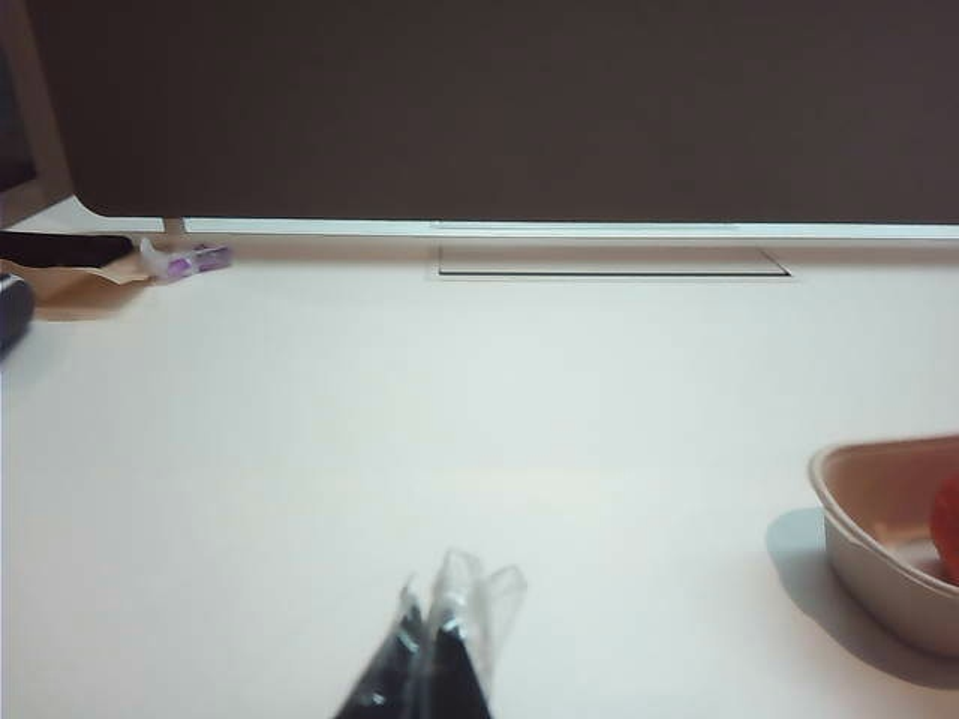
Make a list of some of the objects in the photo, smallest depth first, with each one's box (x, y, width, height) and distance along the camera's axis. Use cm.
- beige bowl: [809, 436, 150, 220], 35.2 cm
- brown paper: [0, 250, 150, 54], 61.9 cm
- dark gray divider panel: [28, 0, 931, 223], 74.8 cm

